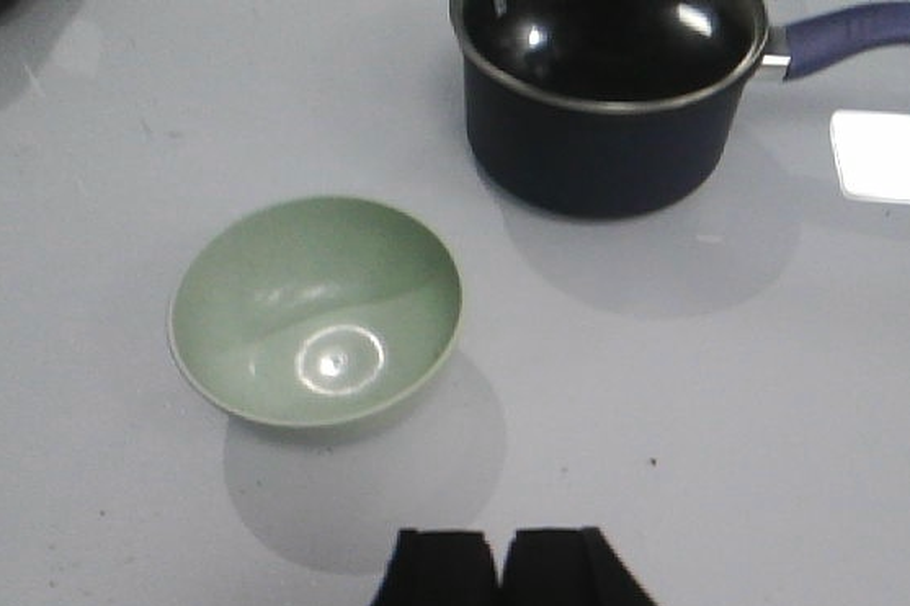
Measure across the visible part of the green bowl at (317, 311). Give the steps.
Actual span ~ 13.2 cm
Opposite edges: (170, 311), (459, 311)
Span in pixels = 459 - 170 = 289 px
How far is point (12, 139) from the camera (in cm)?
50.2
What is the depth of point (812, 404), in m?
0.404
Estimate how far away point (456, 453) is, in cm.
38.8
